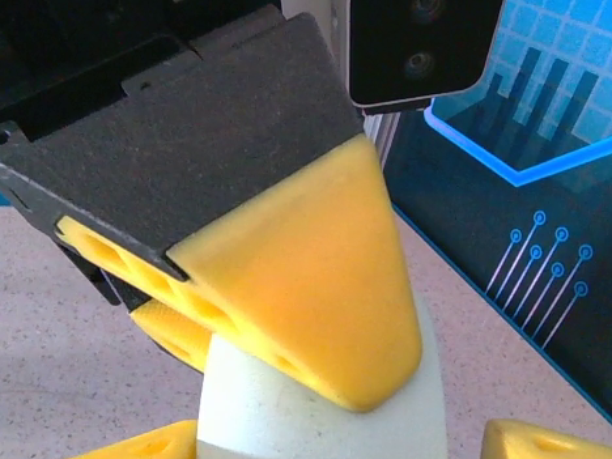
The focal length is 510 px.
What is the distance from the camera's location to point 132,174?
3.11 inches

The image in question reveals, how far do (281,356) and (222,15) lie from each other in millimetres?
69

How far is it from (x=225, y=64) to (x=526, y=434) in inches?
3.08

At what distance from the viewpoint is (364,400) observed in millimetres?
78

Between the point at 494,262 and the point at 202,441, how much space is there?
2.172 ft

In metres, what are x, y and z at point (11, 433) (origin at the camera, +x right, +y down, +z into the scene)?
(-0.219, 0.152, 0.386)

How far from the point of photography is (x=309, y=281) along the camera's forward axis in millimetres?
75

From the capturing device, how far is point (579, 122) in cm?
56.2

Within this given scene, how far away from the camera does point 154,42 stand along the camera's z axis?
0.332 feet

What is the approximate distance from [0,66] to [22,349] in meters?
0.427

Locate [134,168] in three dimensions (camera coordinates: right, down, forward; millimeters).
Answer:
(-26, -9, 79)

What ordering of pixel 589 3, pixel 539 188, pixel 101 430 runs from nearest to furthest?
1. pixel 101 430
2. pixel 589 3
3. pixel 539 188

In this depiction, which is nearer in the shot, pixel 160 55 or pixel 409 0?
pixel 160 55

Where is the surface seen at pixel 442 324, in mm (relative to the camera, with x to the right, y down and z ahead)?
(163, 114, 598)

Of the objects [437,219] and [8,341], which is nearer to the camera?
[8,341]

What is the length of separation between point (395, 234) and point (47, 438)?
0.404 meters

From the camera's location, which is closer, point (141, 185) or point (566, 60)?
point (141, 185)

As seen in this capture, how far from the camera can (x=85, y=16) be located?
0.095 m

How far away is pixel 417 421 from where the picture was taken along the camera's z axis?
0.079 metres

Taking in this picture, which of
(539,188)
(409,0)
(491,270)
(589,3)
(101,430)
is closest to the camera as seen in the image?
(409,0)

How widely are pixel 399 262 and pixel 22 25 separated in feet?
0.258

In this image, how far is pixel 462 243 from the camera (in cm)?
73.6

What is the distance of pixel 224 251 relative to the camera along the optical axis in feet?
0.236
